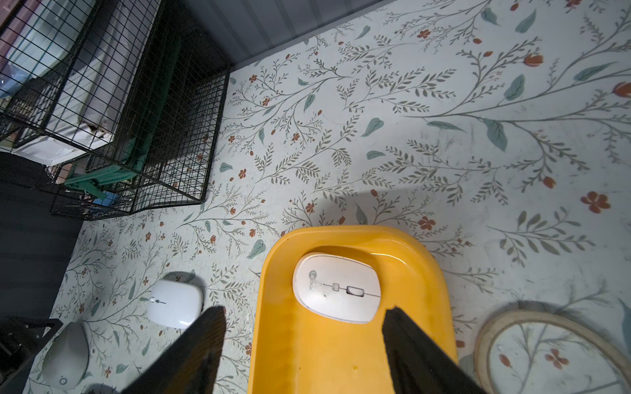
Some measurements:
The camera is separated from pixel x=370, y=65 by 33 cm.
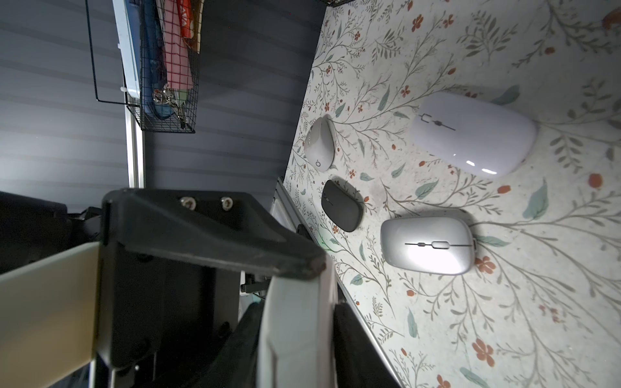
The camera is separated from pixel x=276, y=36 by 51 cm.
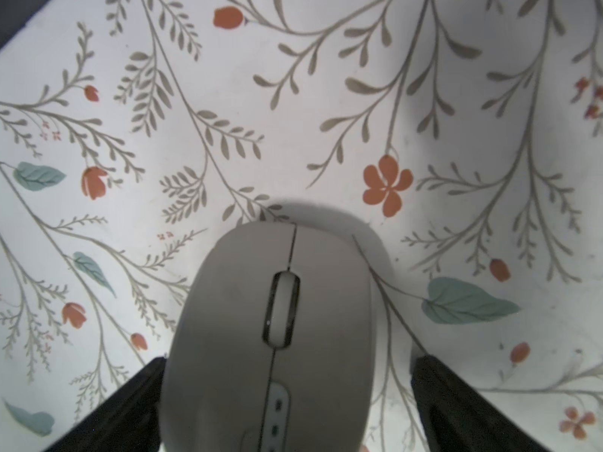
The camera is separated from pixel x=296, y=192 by 10 cm.
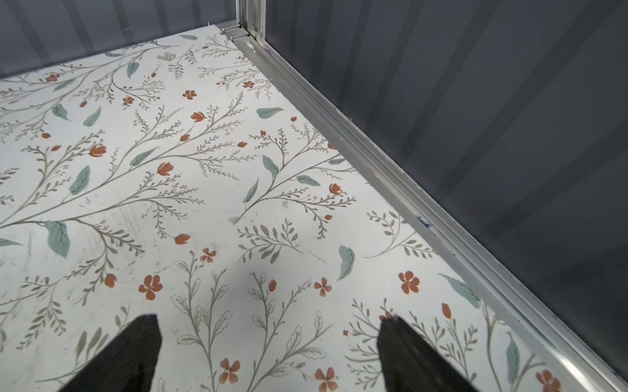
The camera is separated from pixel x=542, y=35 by 21 cm.
